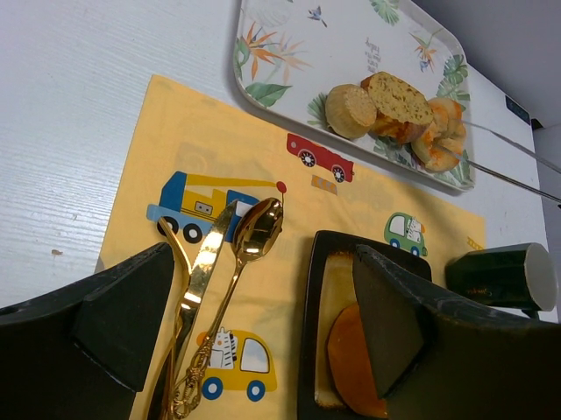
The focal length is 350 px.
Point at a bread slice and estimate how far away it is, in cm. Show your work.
Pixel: (404, 117)
Endpoints: (390, 74), (408, 142)
Size in the image = √((408 - 390)² + (142 - 74)²) = 70 px
True size ≈ 9.3 cm
Distance = focal length · true size / size in the image = 350 · 9.3 / 70 = 46.5 cm
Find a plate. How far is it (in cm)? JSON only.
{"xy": [299, 48], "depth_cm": 42.5}
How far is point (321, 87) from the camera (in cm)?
43.1
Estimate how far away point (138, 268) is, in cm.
11.2
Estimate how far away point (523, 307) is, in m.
0.415
